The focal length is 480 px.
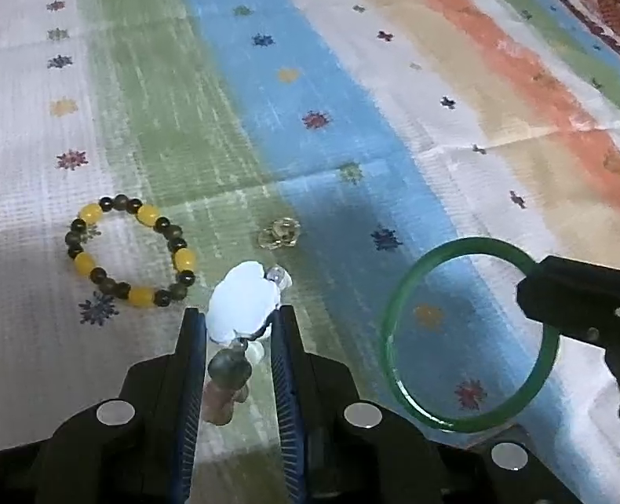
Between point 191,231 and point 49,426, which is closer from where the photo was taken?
point 49,426

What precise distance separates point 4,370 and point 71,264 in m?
0.077

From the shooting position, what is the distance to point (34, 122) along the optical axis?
0.312 m

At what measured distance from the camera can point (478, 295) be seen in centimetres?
32.0

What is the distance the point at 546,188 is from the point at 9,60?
0.501 m

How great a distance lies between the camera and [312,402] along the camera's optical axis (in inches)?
3.39

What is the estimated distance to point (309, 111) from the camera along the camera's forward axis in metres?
0.384

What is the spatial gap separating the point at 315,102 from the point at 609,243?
0.298 metres

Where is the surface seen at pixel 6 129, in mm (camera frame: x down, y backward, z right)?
(-89, -302, -226)

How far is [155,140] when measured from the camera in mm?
330

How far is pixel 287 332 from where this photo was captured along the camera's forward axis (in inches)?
4.35

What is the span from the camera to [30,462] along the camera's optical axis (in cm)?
6.5

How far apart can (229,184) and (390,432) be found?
26.7cm

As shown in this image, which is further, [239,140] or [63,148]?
[239,140]

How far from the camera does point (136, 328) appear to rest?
0.825ft

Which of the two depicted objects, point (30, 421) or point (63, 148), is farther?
point (63, 148)

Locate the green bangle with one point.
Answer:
(395,318)

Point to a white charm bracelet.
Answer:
(242, 312)

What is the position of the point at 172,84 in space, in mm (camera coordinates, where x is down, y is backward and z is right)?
(-138, -369, -112)
